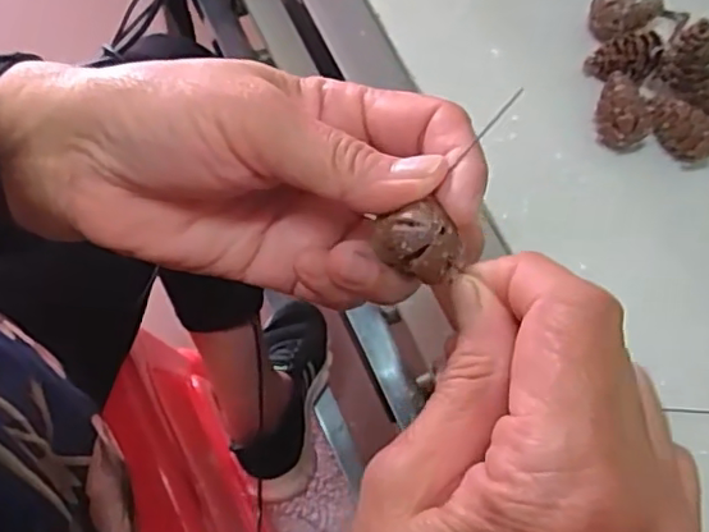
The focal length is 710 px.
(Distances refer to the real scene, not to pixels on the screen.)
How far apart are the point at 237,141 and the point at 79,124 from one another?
49 mm

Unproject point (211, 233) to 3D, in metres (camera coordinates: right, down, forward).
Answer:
(-0.045, -0.010, 0.225)

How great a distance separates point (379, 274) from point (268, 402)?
2.001 ft

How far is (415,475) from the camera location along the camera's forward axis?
0.516 feet

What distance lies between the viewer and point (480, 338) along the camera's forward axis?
17.7 cm

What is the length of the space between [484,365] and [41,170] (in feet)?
0.471

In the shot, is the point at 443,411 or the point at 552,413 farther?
the point at 443,411

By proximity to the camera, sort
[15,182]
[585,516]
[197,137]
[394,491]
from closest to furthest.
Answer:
[585,516], [394,491], [197,137], [15,182]

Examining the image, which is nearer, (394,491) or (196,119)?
(394,491)

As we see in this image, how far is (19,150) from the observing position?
216 millimetres

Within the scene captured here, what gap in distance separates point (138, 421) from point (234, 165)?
38.7 centimetres

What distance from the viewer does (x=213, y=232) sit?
225 mm

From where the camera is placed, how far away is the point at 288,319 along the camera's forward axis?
904mm

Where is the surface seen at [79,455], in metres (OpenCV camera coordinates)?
(-0.128, 0.089, 0.334)

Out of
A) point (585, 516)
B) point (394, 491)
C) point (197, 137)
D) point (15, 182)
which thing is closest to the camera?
point (585, 516)

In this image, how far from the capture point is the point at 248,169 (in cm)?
20.0

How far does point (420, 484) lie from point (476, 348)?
0.038m

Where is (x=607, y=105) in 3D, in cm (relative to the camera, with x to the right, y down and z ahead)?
(11.5, -7.3, 32.6)

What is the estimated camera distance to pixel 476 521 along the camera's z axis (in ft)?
0.451

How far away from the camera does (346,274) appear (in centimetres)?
20.2

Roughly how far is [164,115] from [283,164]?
0.115 feet

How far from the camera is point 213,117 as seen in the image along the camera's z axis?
0.195 m

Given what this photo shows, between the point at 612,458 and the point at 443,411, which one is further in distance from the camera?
the point at 443,411
